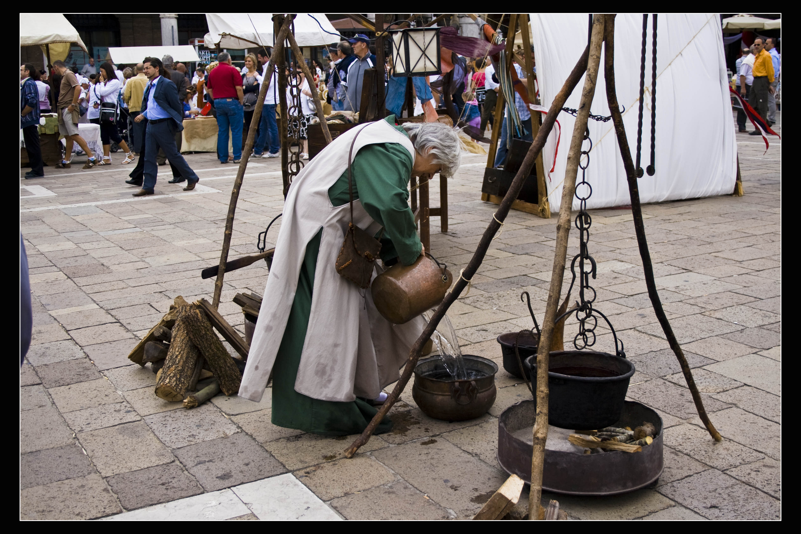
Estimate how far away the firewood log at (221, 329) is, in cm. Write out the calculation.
Edge pixels: (199, 300), (248, 354)
True size ≈ 38.6 cm
Size in the image = √((248 - 199)² + (354 - 300)²) = 73 px
Focal length ≈ 740 px
Distance from the camera = focal length · true size / size in the image = 740 · 38.6 / 73 = 391.3 cm
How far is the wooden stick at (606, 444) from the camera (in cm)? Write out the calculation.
Edge pixels: (568, 438), (639, 451)
True size ≈ 26.9 cm
Size in the image = √((639 - 568)² + (451 - 438)²) = 72 px
Distance from the camera = focal length · true size / size in the image = 740 · 26.9 / 72 = 276.5 cm
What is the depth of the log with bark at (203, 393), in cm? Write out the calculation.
Edge pixels: (183, 406), (219, 385)
True size ≈ 20.1 cm
Size in the image = √((219 - 183)² + (406 - 385)²) = 42 px
Distance from the camera = focal length · true size / size in the image = 740 · 20.1 / 42 = 354.1 cm
